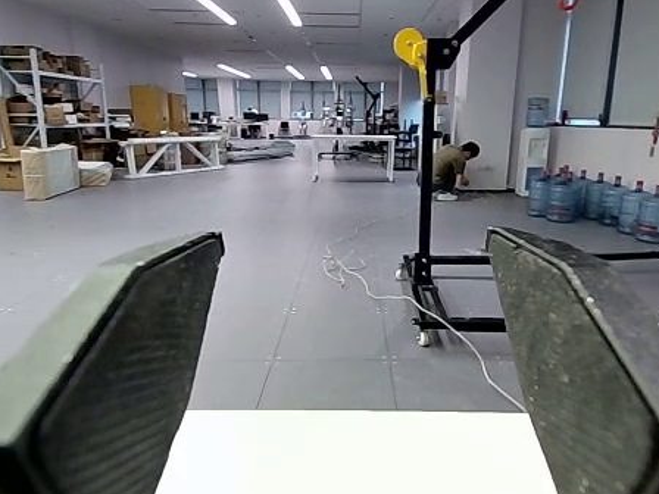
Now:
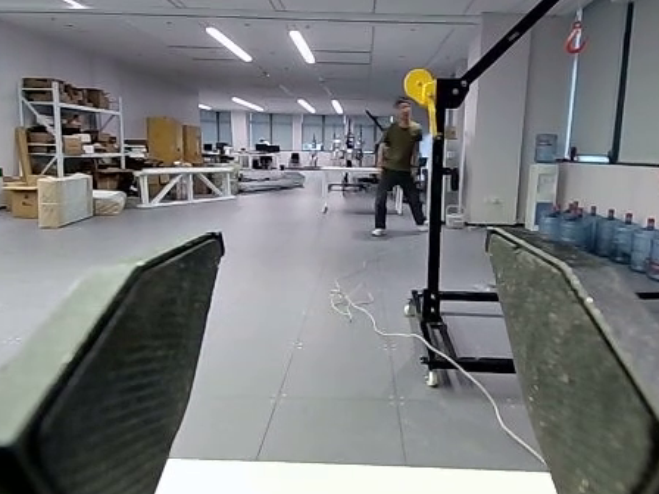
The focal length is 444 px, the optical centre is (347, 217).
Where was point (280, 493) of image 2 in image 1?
[272, 437]
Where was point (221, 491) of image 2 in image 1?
[214, 437]
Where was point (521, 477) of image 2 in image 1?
[509, 417]
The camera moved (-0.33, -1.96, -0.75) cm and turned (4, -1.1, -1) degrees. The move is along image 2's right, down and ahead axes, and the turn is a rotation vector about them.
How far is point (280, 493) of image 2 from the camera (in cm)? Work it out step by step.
Same point in image 1: (272, 437)
Lens distortion: small
With the camera's turn undone = (272, 437) rotated by (-4, 1.1, 1) degrees = (274, 475)
Parallax in y = 475 - 493 = -18 px
Pixels from centre = 475 - 217 = 258 px
Depth = (focal length * move down - pixels from centre * move ahead) / parallax = (444 * (-1.96) - 258 * (-0.75)) / (-18) = (-870.24 - (-193.5)) / (-18) = -676.74 / (-18) = 37.6 cm
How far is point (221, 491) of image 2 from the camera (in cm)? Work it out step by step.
Same point in image 1: (214, 437)
Lens distortion: small
With the camera's turn undone = (214, 437) rotated by (-4, 1.1, 1) degrees = (214, 473)
Parallax in y = 473 - 491 = -18 px
Pixels from centre = 473 - 217 = 256 px
Depth = (focal length * move down - pixels from centre * move ahead) / parallax = (444 * (-1.96) - 256 * (-0.75)) / (-18) = (-870.24 - (-192)) / (-18) = -678.24 / (-18) = 37.7 cm
